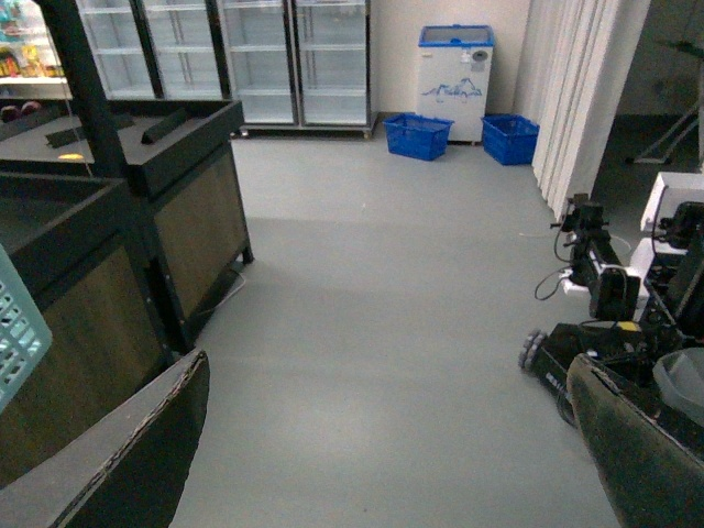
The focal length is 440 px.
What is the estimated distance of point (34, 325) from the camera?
46.7cm

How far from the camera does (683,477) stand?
0.070m

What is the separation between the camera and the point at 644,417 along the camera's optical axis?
0.077 meters

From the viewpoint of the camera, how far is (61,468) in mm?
64

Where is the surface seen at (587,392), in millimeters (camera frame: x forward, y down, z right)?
(93, 26, 50)

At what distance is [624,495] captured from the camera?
83 millimetres

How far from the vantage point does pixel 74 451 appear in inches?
2.66

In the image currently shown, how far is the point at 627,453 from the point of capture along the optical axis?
8.1 cm

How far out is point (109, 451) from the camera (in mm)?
67

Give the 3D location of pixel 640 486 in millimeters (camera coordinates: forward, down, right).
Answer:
(79, 39, 52)

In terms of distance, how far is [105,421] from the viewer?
74 mm

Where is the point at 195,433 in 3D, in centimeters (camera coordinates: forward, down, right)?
(9.1, 3.5, -3.3)
